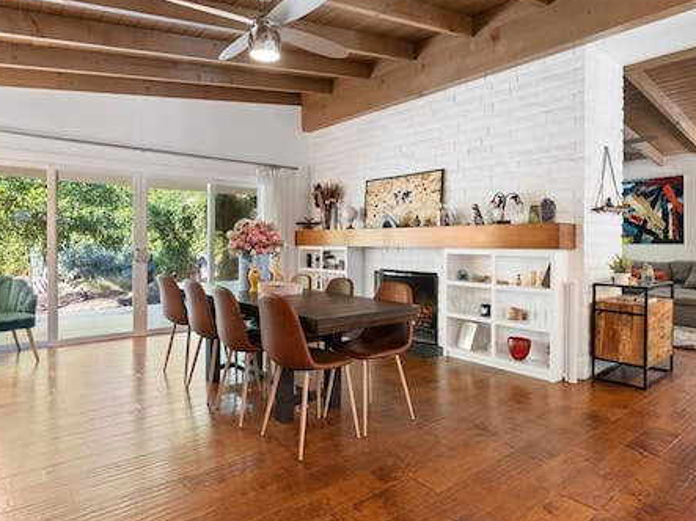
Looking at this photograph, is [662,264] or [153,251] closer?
[153,251]

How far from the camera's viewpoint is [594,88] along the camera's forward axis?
12.6 ft

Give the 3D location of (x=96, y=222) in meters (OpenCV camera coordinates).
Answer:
(-2.85, -0.44, 5.46)

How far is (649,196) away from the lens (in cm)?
862

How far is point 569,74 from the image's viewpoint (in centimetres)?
384

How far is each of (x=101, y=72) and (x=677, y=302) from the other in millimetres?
7499

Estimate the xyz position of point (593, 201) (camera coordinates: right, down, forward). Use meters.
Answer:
(2.05, -0.50, 3.94)

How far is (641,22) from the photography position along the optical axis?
3207 mm

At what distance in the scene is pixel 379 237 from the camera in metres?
5.27

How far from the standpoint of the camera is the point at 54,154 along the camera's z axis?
16.8 feet

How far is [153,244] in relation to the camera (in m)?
5.79

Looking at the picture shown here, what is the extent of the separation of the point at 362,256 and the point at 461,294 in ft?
5.03

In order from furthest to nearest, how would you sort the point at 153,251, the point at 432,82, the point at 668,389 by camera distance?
the point at 153,251 → the point at 432,82 → the point at 668,389

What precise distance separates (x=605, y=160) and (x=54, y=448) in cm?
449

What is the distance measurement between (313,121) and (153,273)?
290 cm

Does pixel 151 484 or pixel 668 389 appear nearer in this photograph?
pixel 151 484

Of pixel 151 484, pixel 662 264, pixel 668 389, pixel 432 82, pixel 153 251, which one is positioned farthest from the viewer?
pixel 662 264

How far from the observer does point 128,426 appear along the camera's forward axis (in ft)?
9.85

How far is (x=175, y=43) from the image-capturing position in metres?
4.30

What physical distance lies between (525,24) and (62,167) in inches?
191

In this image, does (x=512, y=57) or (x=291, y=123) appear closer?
(x=512, y=57)

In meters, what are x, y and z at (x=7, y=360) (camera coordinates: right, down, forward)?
(-3.25, 0.95, 4.63)

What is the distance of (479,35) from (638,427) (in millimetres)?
3381
